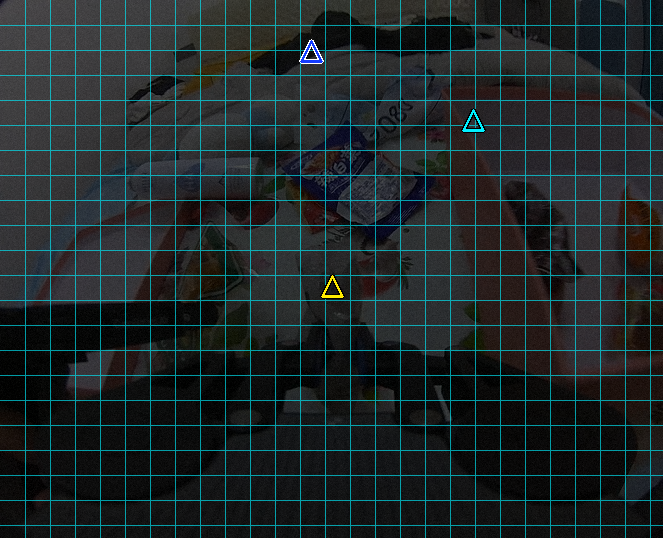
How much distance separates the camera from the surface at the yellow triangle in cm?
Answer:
12.3
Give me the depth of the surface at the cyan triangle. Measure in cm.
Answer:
31.9
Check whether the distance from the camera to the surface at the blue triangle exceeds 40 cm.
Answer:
Yes
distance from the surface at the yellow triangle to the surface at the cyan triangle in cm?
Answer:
31.3
